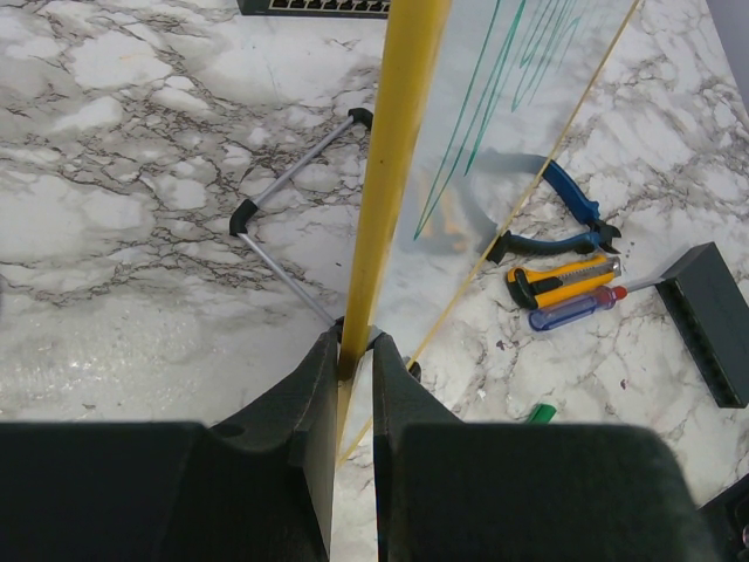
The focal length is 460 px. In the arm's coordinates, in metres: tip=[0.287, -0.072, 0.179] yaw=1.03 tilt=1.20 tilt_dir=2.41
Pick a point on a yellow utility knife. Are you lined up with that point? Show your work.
Yellow utility knife: pixel (534, 289)
Where the gripper would land if it went straight down: (256, 382)
Offset right in the picture ~ 0.223 m
Offset up in the picture ~ 0.083 m
Picture right, in the arm's axes = (cos(yaw), sin(yaw)) = (cos(1.03), sin(1.03)) = (0.515, 0.857)
Picture up, in the arm's axes = (-sin(yaw), cos(yaw)) = (-0.857, 0.515)
Move = offset right * picture right + offset up * picture up = 0.223 * (0.515, 0.857) + 0.083 * (-0.857, 0.515) = (0.044, 0.234) m
Target = tip + move = (0.287, -0.072) + (0.044, 0.234) = (0.331, 0.162) m
Distance to move = sqrt(0.044**2 + 0.234**2) = 0.238 m
Lined up (within 0.02 m)? 0.238 >= 0.02, so no
